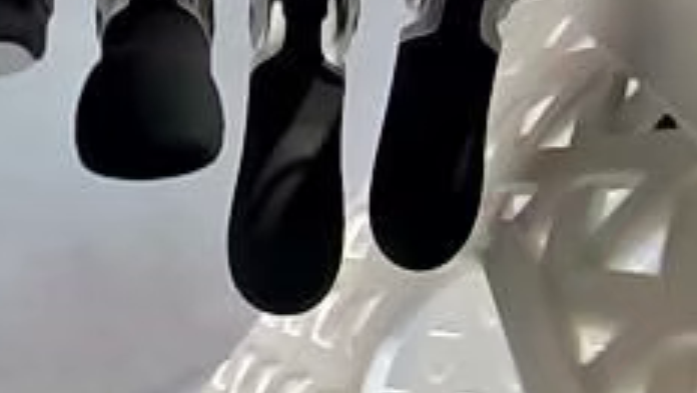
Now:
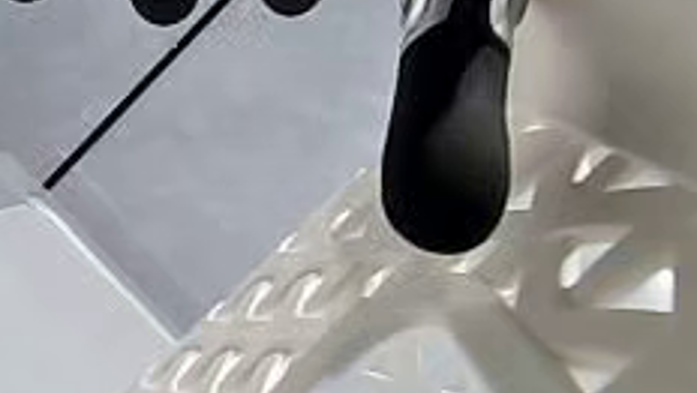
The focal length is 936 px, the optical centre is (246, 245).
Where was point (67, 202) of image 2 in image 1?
hidden
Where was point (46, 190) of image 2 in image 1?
hidden
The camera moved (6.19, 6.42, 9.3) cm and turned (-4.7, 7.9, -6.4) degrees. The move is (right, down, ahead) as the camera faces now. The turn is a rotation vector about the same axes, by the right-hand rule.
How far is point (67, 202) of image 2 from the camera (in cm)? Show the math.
In image 1: hidden, so can't triangulate
Depth by eye: about 52.3 cm
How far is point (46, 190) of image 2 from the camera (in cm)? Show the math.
In image 1: hidden, so can't triangulate
Depth by eye: about 52.3 cm
